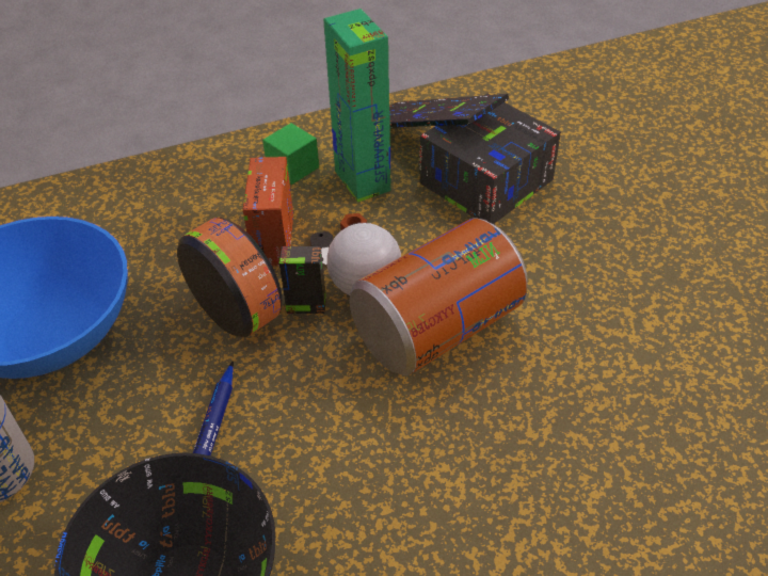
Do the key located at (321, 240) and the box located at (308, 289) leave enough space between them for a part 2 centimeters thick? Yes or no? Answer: Yes
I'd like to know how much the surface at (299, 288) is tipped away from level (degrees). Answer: 90
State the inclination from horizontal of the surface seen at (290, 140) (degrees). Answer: 0
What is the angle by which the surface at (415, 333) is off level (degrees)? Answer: 57
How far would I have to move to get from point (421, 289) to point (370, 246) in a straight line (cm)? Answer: 7
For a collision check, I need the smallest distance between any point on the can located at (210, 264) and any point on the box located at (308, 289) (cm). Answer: 1
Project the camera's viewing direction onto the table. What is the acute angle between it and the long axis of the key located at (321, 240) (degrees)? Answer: 10
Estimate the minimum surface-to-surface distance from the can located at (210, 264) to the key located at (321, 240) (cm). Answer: 6
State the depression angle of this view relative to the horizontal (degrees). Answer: 47
